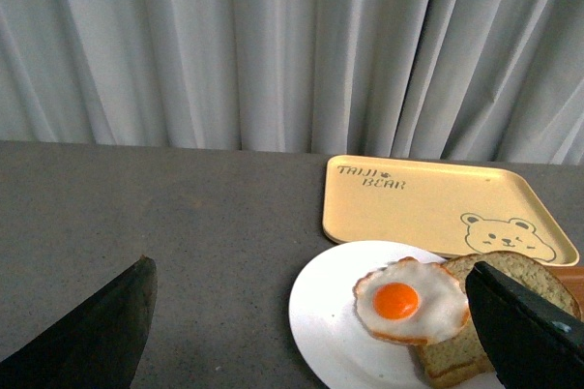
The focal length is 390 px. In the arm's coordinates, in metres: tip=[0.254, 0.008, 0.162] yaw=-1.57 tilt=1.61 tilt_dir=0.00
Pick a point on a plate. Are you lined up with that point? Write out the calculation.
Plate: at (337, 344)
Spot straight below the gripper: below the picture
Gap right in the picture ≈ 0.058 m
Gap up in the picture ≈ 0.168 m
Picture right, in the arm's axes = (cos(yaw), sin(yaw)) = (cos(-1.57), sin(-1.57)) = (0.001, -1.000)
Picture up, in the arm's axes = (-sin(yaw), cos(yaw)) = (1.000, 0.001)
Move = gap right × picture right + gap up × picture up = 0.058 × (0.001, -1.000) + 0.168 × (1.000, 0.001) = (0.168, -0.058) m
New position = tip + move = (0.254, 0.008) + (0.168, -0.058) = (0.422, -0.050) m
Distance to move = √(0.168² + (-0.058)²) = 0.178 m
Lined up (within 0.02 m)? 0.178 ≥ 0.02, so no
